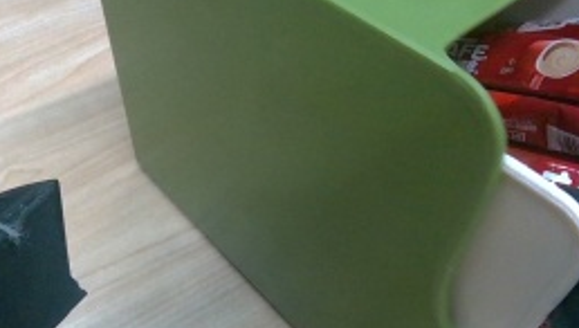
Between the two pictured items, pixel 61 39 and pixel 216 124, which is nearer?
pixel 216 124

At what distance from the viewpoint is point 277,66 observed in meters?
0.115

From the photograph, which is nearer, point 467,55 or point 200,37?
point 200,37

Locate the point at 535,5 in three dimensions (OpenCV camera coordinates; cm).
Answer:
(8.6, -5.6, 18.1)

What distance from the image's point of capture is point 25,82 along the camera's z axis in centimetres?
25.6

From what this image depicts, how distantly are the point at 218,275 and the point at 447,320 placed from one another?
10.3 cm

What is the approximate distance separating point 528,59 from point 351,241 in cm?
8.8

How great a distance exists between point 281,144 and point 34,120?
16.9 centimetres

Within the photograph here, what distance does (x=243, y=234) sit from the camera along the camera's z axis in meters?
0.173

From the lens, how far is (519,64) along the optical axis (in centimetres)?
16.2

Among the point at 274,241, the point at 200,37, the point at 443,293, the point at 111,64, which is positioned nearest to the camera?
the point at 443,293

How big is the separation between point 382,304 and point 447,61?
2.71 inches

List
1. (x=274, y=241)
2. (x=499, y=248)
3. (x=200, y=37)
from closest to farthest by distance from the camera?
(x=499, y=248) < (x=200, y=37) < (x=274, y=241)

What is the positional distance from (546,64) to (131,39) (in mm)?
135

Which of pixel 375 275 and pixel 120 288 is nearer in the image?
pixel 375 275

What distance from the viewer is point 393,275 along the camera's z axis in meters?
0.117

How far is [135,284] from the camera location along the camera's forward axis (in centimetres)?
18.6

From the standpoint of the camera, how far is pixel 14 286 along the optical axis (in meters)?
0.067

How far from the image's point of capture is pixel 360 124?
0.337 feet

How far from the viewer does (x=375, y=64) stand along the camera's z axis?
0.303 feet

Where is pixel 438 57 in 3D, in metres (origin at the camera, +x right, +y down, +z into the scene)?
(0.025, -0.018, 0.084)

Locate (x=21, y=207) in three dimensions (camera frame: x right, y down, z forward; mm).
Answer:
(-41, 7, 71)
